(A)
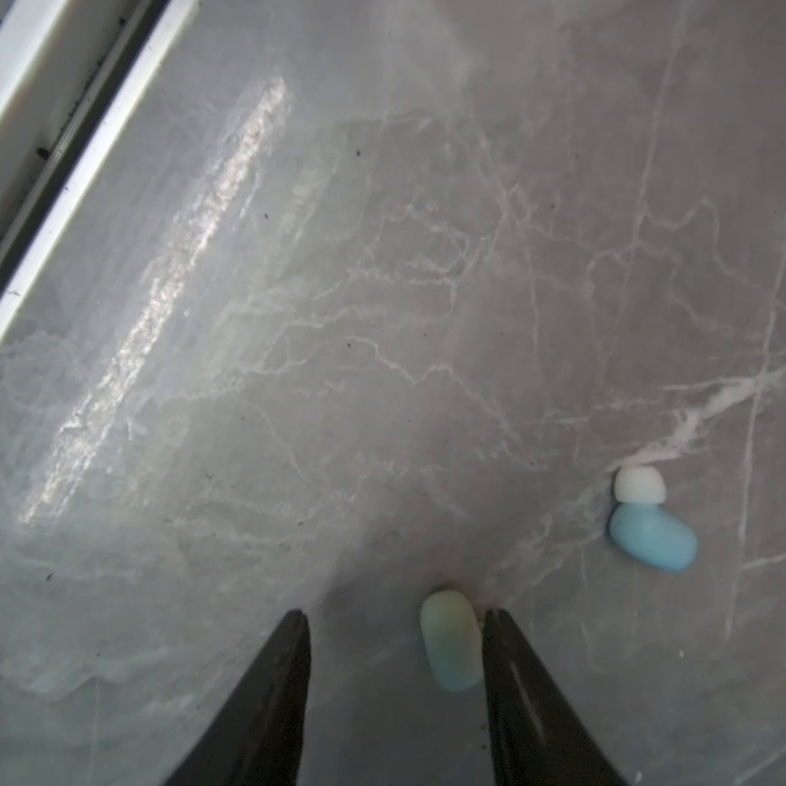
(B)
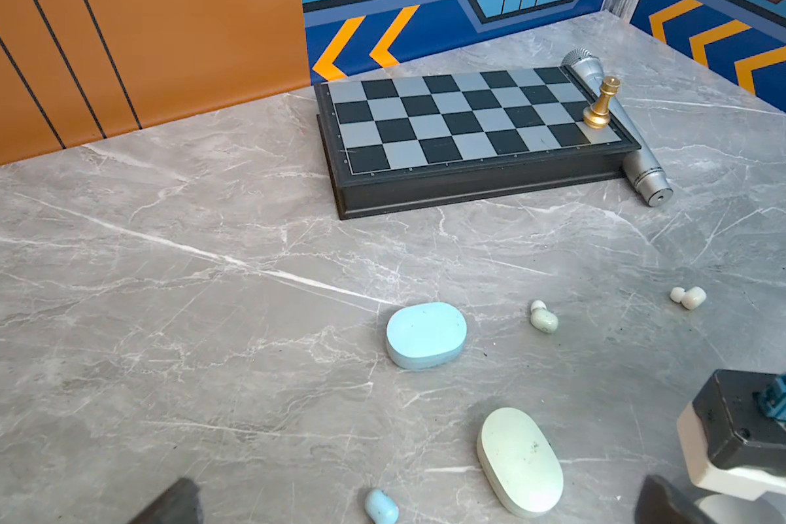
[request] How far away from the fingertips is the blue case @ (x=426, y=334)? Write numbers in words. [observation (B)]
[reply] Nine inches
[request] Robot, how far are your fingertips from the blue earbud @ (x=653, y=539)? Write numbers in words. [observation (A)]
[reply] Three inches
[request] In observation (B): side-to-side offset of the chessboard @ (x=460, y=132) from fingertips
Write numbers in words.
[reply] Two inches to the right
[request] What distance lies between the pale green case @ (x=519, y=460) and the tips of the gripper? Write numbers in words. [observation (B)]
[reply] Eight inches
